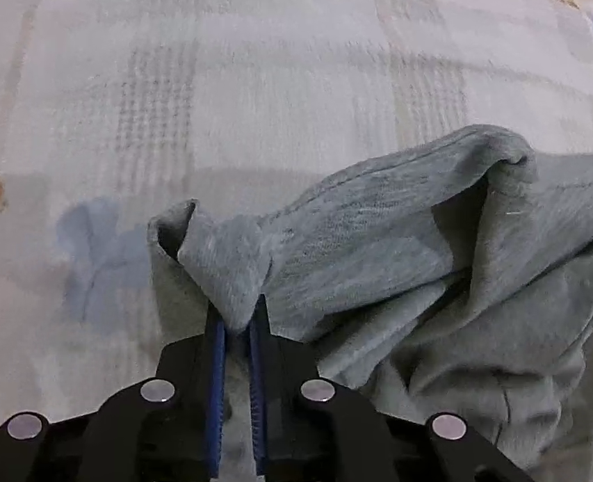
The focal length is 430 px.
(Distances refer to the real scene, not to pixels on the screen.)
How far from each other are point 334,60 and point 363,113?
2.04 inches

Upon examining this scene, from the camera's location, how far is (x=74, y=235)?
26.6 cm

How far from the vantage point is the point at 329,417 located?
0.076m

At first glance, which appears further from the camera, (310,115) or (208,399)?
(310,115)

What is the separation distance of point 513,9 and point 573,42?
0.280 feet

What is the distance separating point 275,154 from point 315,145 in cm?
3.0

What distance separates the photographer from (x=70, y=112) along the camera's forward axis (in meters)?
0.283

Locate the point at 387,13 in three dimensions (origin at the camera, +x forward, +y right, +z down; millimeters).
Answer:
(344, 89, -202)

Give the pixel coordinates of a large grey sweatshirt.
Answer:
(477,253)

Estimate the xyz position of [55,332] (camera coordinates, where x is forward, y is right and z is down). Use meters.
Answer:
(0.248, -0.157, 0.065)

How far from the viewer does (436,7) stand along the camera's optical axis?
1.149ft

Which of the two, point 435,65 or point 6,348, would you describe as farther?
point 435,65

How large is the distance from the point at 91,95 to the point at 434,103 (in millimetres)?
275

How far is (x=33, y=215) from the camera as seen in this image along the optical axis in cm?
26.4

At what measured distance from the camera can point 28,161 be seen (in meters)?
0.269

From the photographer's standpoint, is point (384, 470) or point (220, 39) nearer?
point (384, 470)

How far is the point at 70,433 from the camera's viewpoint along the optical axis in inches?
2.62

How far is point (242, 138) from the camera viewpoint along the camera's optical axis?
0.299m

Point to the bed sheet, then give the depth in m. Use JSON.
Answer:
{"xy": [94, 65], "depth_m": 0.294}
